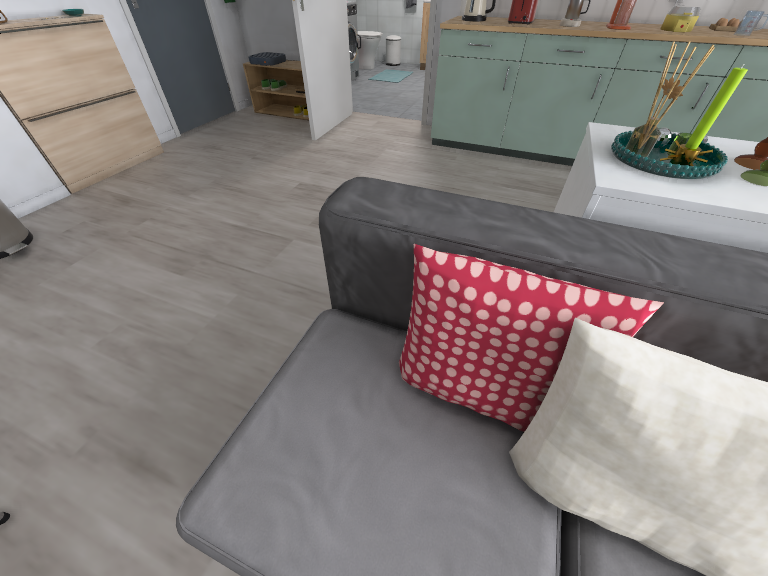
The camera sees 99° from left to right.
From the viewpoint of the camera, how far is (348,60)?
3.288m

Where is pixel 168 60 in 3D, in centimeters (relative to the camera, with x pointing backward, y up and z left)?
(-290.8, 199.5, 189.0)

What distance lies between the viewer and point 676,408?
475mm

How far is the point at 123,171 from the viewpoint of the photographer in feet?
8.596

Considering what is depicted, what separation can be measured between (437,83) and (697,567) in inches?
116.13

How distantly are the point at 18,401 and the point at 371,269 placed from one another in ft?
4.792

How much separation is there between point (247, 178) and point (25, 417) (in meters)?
1.891

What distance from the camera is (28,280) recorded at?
1.707m

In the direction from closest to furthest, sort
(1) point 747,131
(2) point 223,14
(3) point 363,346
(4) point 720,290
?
(4) point 720,290, (3) point 363,346, (1) point 747,131, (2) point 223,14

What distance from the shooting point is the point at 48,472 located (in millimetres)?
1059

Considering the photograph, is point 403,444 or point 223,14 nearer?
point 403,444

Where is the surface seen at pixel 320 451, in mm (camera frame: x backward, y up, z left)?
(-698, -344, 134)

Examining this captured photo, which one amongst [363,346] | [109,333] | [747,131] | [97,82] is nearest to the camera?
[363,346]

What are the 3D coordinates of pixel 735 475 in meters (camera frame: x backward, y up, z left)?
(-0.465, -0.263, -0.492)

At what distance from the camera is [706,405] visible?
18.28 inches

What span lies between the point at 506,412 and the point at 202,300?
147.0 centimetres

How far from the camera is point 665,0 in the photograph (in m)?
2.284

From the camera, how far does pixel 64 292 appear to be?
1.645 metres

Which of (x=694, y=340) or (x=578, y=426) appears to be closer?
(x=578, y=426)

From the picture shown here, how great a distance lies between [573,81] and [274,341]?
2.598 m

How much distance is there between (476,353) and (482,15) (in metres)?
2.804

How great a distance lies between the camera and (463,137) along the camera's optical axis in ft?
9.251

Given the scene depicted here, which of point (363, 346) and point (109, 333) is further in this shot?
point (109, 333)
